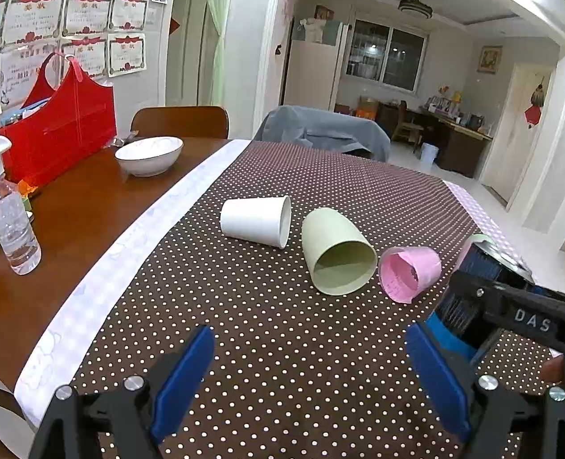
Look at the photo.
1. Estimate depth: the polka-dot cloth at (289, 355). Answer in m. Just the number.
0.246
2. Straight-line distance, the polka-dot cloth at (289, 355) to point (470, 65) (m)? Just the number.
5.635
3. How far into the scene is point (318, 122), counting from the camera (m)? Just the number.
1.000
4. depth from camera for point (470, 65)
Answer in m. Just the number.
3.472
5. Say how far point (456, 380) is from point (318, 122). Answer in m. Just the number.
1.047
